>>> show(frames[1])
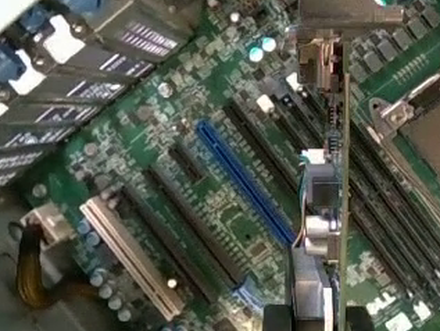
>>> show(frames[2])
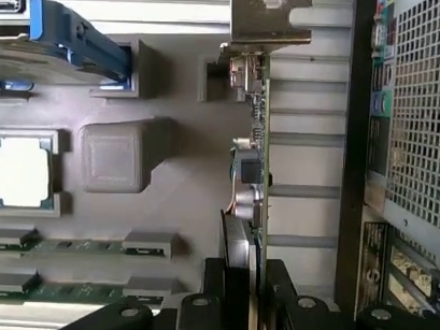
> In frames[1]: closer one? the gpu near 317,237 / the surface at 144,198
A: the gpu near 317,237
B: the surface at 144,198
A: the gpu near 317,237
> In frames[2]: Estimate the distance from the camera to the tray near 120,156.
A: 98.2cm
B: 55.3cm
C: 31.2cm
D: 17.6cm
D: 17.6cm
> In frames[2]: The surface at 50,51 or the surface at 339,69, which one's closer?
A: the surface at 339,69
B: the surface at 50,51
B: the surface at 50,51
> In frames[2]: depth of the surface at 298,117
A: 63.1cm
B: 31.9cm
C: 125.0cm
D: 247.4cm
B: 31.9cm
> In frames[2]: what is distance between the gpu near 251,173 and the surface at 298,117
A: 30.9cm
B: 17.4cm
B: 17.4cm
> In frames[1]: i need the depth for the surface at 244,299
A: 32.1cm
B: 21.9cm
A: 32.1cm
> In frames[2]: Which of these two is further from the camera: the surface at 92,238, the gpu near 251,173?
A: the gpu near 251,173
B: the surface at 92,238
B: the surface at 92,238
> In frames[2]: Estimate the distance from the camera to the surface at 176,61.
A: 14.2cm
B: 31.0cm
B: 31.0cm
